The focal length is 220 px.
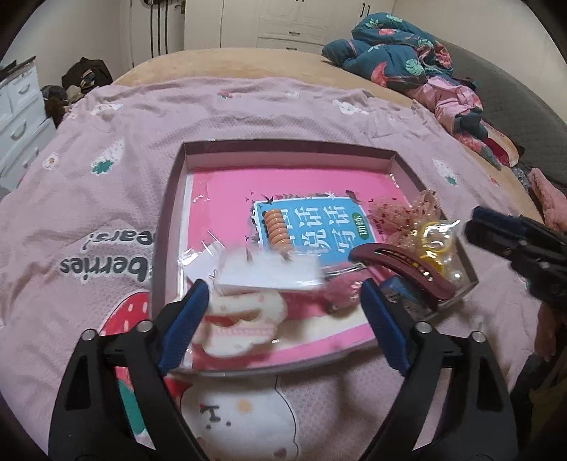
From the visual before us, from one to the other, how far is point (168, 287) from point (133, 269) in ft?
0.155

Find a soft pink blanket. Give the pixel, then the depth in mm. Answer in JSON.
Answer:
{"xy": [106, 199], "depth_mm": 187}

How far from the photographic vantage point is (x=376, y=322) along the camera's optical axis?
3.41 inches

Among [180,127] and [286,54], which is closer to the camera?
[180,127]

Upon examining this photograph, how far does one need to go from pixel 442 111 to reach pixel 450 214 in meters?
0.720

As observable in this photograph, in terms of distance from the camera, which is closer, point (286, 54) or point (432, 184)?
point (432, 184)

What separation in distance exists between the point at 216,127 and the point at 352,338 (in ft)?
1.058

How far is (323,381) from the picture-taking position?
5.06 inches

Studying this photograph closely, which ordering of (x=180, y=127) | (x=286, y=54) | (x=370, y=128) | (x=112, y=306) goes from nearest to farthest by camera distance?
1. (x=112, y=306)
2. (x=180, y=127)
3. (x=370, y=128)
4. (x=286, y=54)

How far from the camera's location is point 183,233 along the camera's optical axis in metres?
0.190

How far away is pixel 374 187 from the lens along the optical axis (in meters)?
0.280

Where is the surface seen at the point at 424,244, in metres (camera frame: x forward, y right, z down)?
(0.185, 0.141, 0.019)

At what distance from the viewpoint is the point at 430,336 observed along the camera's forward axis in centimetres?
6.1

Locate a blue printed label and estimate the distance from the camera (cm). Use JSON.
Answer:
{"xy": [319, 227], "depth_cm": 21.7}

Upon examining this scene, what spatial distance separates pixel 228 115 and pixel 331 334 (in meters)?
0.333

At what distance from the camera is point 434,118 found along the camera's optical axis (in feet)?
1.820

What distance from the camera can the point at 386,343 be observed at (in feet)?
0.241

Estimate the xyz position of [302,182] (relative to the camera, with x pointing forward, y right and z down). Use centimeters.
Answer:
(25.9, 2.4, -5.3)

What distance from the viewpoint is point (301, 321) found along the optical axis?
0.160m
